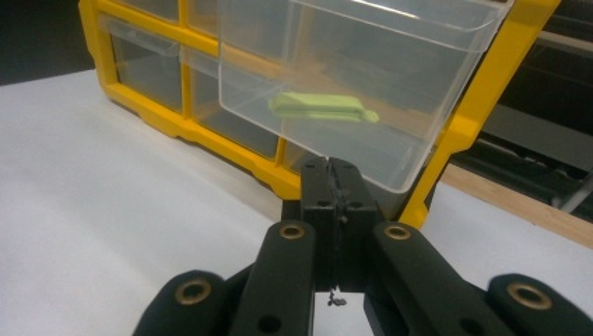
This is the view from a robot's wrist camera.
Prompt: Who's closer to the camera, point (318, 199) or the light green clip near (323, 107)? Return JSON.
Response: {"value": "point (318, 199)"}

